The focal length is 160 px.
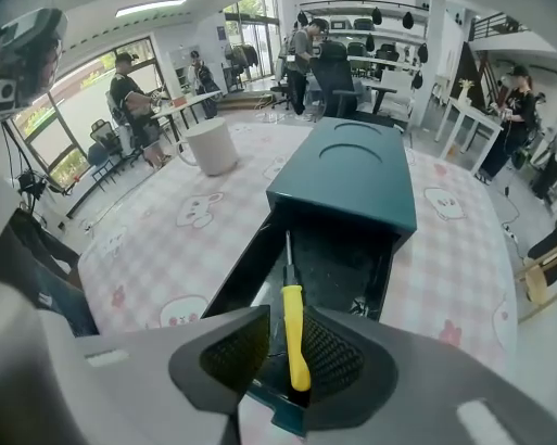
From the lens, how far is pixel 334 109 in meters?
1.222

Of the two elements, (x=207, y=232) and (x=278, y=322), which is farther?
(x=207, y=232)

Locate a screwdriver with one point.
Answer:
(292, 334)

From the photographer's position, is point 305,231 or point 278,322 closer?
point 278,322

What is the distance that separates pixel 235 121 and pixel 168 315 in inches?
144.22

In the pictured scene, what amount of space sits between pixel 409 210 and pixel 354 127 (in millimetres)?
195

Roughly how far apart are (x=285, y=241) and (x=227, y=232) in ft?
0.290

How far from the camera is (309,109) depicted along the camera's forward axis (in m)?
2.551

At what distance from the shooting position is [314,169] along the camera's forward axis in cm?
18.2

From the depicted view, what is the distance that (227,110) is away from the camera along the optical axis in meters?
3.703

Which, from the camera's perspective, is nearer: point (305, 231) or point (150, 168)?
point (305, 231)

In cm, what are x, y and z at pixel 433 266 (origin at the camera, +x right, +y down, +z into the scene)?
(19.3, 5.4, 15.1)

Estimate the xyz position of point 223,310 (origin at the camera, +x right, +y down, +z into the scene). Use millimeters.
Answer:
(-52, 81, 136)

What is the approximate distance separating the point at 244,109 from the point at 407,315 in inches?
176.53

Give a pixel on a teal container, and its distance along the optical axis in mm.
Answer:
[356, 177], 166 mm

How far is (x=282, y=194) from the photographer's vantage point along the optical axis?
16.3cm

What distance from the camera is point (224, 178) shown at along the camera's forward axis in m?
0.315

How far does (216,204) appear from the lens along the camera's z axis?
0.271m

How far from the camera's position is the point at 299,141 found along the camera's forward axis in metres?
0.369
